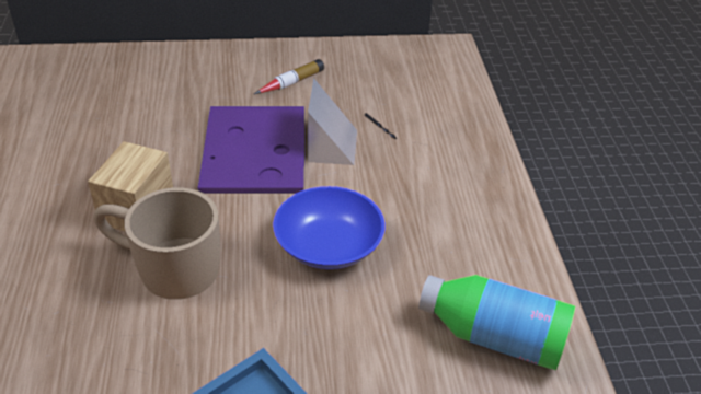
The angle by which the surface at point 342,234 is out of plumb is 90 deg.
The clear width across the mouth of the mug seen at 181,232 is 6.9 cm.
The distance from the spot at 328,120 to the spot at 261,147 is 7.7 cm.
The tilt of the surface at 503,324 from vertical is 39 deg.
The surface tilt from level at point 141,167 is 0 deg.
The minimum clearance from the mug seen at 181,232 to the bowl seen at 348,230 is 4.9 cm.
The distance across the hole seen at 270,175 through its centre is 2.4 cm.
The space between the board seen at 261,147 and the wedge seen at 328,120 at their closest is 0.4 cm.
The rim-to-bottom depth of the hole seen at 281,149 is 0.5 cm.
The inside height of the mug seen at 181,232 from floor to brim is 5.6 cm.
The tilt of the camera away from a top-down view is 48 deg.
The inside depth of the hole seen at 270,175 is 0.3 cm.
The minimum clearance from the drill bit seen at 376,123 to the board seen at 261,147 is 6.6 cm.
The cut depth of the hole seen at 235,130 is 0.4 cm.
